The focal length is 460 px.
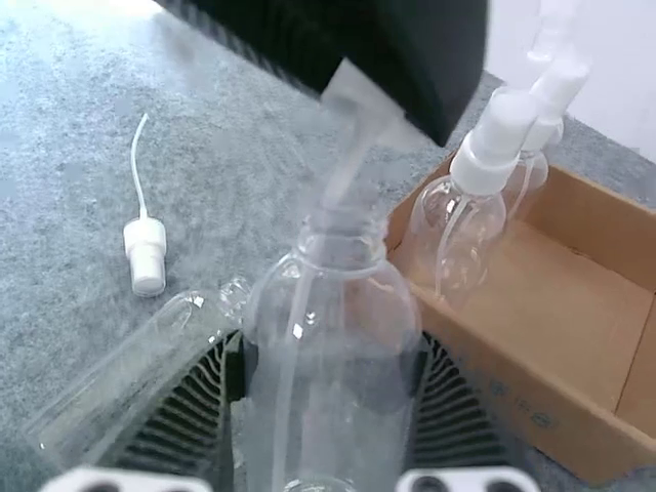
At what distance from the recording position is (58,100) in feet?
1.184

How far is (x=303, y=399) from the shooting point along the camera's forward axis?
0.119 m

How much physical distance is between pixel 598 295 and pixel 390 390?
235 mm

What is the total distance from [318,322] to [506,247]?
0.235m

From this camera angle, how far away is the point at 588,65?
41.3 centimetres

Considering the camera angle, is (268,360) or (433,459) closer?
(433,459)

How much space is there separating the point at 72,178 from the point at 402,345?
0.281 m

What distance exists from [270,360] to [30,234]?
0.233 meters

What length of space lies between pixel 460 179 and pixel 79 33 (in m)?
0.417

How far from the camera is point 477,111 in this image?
42.6 centimetres

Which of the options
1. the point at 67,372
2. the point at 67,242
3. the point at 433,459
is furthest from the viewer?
the point at 67,242

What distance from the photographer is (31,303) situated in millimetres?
248

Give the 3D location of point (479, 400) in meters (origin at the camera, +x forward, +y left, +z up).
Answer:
(0.095, -0.029, -0.032)

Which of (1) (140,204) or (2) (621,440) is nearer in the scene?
(2) (621,440)

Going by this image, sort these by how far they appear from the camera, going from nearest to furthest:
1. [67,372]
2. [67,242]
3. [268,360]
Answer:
[268,360]
[67,372]
[67,242]

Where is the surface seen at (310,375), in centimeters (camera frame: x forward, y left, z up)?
(11.6, 0.7, -3.2)

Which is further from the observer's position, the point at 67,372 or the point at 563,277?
the point at 563,277

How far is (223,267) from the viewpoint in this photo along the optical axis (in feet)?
0.907

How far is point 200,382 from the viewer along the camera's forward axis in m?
0.102

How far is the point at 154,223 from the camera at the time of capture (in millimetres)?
270

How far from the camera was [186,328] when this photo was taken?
0.819 ft

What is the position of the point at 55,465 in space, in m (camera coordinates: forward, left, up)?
(0.202, 0.124, -0.096)

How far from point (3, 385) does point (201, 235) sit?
12.6 centimetres
